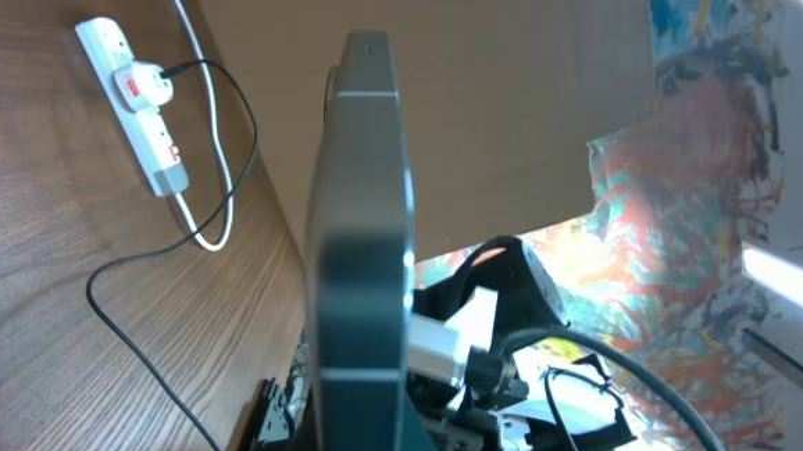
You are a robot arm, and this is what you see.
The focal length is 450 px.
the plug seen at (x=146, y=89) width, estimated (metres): 0.045
